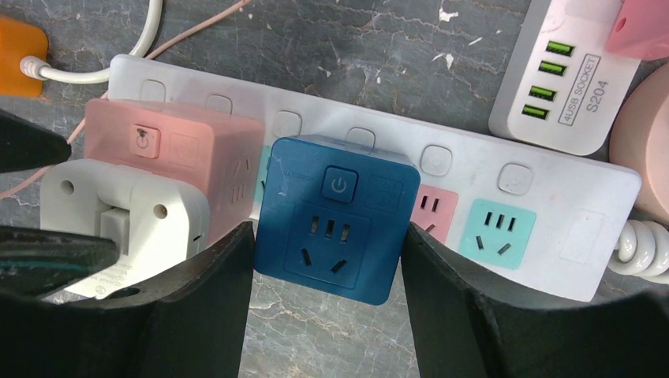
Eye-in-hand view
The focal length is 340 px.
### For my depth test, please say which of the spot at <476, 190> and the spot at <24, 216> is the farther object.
The spot at <24, 216>

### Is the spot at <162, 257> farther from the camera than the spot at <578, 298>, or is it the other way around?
The spot at <578, 298>

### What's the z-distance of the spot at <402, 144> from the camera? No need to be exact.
18 cm

